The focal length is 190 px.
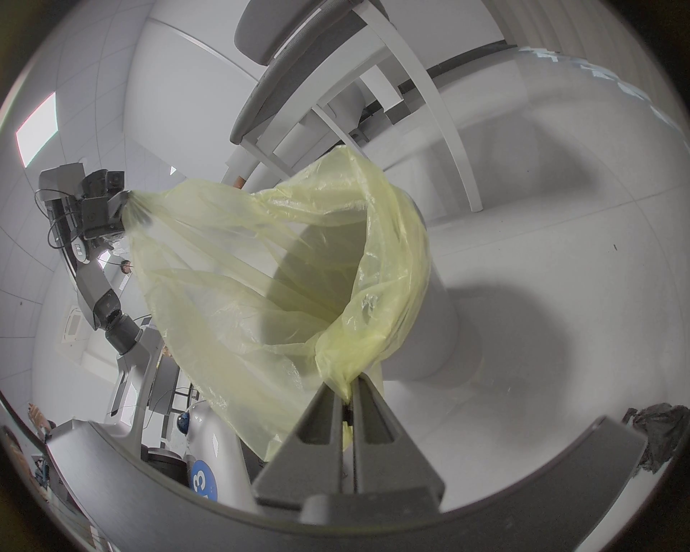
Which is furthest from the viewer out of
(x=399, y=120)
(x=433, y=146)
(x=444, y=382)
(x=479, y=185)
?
(x=399, y=120)

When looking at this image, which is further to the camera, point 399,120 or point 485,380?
point 399,120

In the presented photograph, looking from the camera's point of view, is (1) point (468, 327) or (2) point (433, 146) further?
(2) point (433, 146)

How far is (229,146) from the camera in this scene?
1668 mm

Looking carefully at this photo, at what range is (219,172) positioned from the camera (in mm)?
2003

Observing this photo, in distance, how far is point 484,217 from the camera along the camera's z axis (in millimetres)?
319

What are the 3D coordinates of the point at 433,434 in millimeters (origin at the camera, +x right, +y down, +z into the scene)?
(136, 240, 214)

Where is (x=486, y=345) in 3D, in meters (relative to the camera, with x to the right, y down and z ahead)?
(0.218, 0.104, 0.231)

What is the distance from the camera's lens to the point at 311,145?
1.051 metres

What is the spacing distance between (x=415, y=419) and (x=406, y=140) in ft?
3.217

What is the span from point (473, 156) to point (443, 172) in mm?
100

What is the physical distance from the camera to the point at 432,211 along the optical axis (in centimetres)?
42.8

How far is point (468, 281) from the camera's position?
0.297 m

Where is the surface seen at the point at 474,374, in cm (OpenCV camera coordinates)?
(19.5, 14.5, 22.3)

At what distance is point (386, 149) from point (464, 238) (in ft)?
2.306

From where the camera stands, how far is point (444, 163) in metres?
0.467

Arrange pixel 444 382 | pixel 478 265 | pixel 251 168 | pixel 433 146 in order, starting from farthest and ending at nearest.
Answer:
pixel 251 168, pixel 433 146, pixel 478 265, pixel 444 382

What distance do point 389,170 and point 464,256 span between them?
1.700 ft

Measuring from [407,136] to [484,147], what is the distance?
45.5 cm

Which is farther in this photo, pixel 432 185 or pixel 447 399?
pixel 432 185

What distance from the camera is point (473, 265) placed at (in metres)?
0.301

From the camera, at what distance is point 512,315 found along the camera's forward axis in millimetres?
220

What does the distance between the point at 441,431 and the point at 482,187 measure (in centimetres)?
50.1
